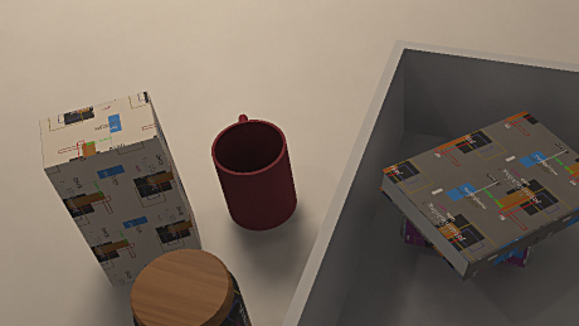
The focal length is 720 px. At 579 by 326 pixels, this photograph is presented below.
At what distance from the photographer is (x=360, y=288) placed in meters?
0.679

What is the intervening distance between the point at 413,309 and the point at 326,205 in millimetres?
154

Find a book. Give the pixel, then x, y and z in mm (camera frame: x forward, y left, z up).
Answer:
(495, 193), at (614, -177, -26)

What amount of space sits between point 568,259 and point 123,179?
416 mm

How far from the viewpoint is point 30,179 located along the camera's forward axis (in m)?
0.836

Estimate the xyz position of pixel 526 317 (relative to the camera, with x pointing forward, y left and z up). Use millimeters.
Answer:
(636, -215, -140)

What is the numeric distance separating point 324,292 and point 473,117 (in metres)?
0.283

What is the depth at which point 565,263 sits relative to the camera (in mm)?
669

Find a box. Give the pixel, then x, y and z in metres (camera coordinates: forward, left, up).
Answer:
(120, 184), at (0.624, 0.145, -0.019)

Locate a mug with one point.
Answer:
(261,189)

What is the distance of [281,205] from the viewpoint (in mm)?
728

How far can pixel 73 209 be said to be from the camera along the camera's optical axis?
63.0 centimetres

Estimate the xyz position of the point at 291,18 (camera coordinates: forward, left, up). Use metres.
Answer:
(0.978, -0.003, 0.192)

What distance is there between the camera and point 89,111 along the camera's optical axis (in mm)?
630

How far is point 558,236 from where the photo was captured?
0.691 metres

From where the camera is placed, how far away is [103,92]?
0.922 meters
